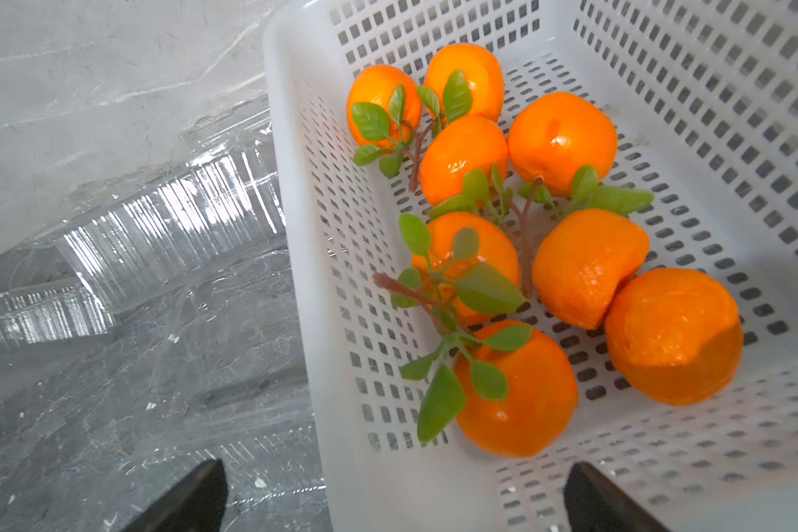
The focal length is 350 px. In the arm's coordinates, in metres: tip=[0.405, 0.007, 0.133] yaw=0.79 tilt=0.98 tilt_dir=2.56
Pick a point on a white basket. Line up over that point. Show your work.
White basket: pixel (750, 82)
Where the gripper would land: (440, 478)
Error right in the picture ≈ 0.172 m
Error up in the picture ≈ 0.172 m
Picture right, in the arm's axes = (cos(yaw), sin(yaw)) = (cos(0.79), sin(0.79)) = (0.704, 0.710)
Picture up, in the arm's axes = (-sin(yaw), cos(yaw)) = (-0.710, 0.704)
Move = error right × picture right + error up × picture up = 0.172 × (0.704, 0.710) + 0.172 × (-0.710, 0.704) = (-0.001, 0.243) m
Target = tip + move = (0.405, 0.007) + (-0.001, 0.243) = (0.404, 0.250) m
Length of the move = √((-0.001)² + 0.243²) = 0.243 m
Lined up already (within 0.02 m)? 0.243 ≥ 0.02, so no
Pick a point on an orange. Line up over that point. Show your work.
Orange: pixel (671, 327)
Where the gripper would land: (440, 478)
Error right in the picture ≈ 0.102 m
Error up in the picture ≈ 0.055 m
Picture right, in the arm's axes = (cos(yaw), sin(yaw)) = (cos(0.79), sin(0.79)) = (0.704, 0.710)
Picture up, in the arm's axes = (-sin(yaw), cos(yaw)) = (-0.710, 0.704)
Move = error right × picture right + error up × picture up = 0.102 × (0.704, 0.710) + 0.055 × (-0.710, 0.704) = (0.033, 0.111) m
Target = tip + move = (0.405, 0.007) + (0.033, 0.111) = (0.438, 0.118) m
Length of the move = √(0.033² + 0.111²) = 0.116 m
Lined up already (within 0.02 m)? 0.116 ≥ 0.02, so no
